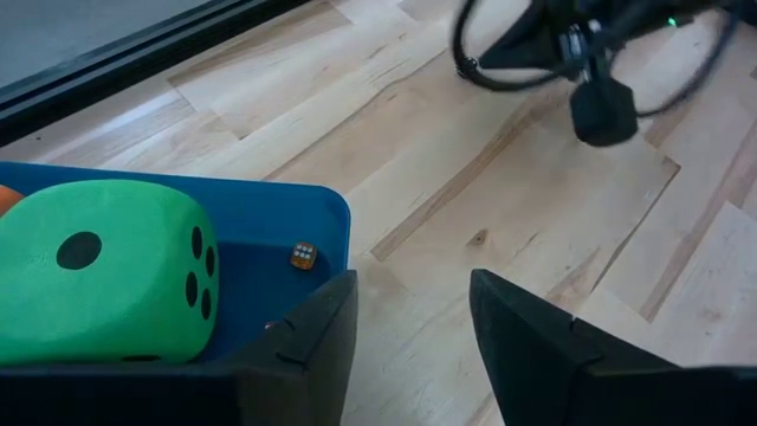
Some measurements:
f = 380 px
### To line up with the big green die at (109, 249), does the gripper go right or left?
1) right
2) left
2) left

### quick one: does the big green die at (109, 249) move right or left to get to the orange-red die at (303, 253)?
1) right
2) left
1) right

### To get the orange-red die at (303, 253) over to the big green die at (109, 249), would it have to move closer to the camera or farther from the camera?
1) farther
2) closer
2) closer

